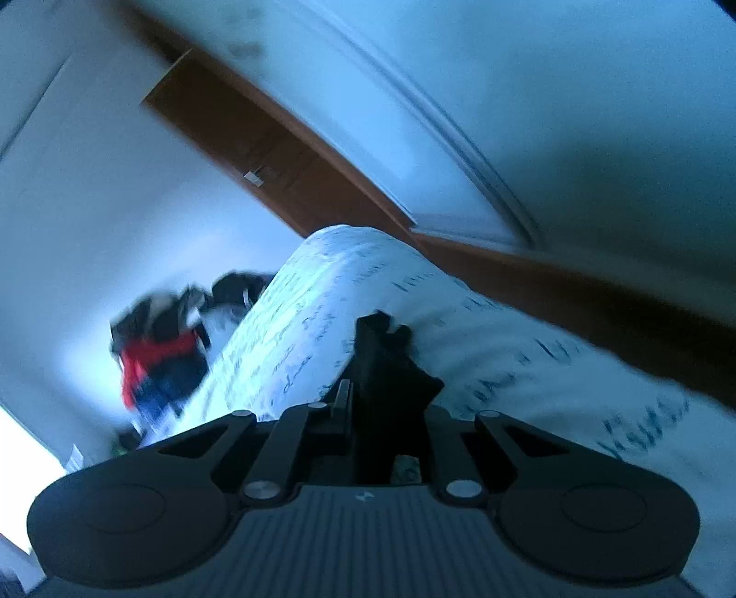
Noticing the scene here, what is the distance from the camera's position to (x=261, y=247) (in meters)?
2.419

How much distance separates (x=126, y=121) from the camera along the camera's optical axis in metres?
1.874

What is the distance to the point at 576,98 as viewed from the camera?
1.105 feet

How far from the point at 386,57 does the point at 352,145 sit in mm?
655

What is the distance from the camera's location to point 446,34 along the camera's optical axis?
0.402 meters

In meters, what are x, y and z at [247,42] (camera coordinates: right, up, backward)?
(-0.397, 0.901, -0.851)

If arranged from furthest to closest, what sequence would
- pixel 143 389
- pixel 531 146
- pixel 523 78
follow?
pixel 143 389
pixel 531 146
pixel 523 78

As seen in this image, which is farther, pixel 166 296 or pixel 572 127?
pixel 166 296

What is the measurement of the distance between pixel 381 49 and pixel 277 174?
1910mm

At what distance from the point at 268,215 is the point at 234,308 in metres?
0.750

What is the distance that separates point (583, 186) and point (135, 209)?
8.802 ft

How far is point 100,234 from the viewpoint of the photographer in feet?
6.633

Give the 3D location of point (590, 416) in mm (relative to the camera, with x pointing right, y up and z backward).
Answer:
(79, -37, -98)

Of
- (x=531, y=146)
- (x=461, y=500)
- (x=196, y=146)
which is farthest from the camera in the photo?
(x=196, y=146)

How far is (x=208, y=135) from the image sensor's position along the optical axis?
2.055 meters

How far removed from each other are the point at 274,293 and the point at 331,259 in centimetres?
24.8

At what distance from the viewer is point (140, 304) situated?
201.1 cm

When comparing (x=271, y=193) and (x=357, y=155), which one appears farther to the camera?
(x=271, y=193)

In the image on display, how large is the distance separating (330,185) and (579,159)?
2.153 m

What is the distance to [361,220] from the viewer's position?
2493 mm

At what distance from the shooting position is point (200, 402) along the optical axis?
0.676m

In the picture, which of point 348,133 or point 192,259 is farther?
point 192,259

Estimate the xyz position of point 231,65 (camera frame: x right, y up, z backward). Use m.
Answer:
(-0.564, 1.033, -1.104)
